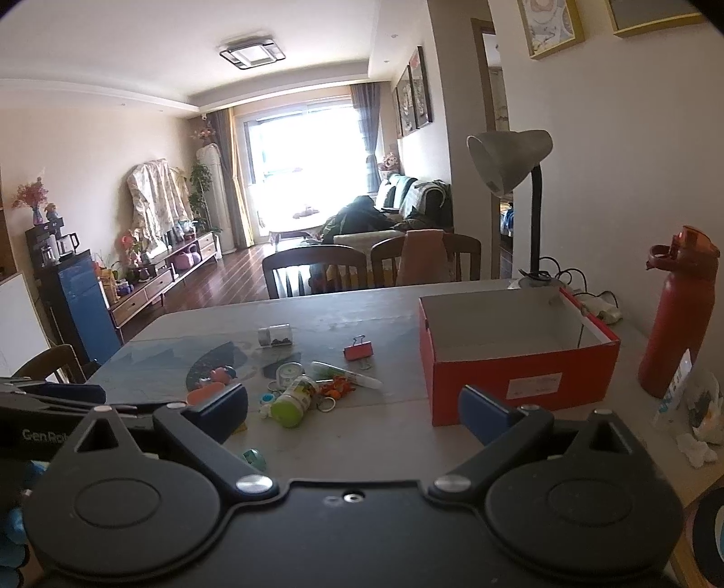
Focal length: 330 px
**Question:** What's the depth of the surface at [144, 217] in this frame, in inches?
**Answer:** 119.5 inches

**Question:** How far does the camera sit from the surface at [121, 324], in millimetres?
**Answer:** 2389 millimetres

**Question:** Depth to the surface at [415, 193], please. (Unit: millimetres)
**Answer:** 2349 millimetres

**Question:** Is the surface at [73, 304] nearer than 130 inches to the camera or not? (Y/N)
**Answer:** Y

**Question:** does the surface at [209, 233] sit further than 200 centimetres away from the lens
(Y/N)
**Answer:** Y

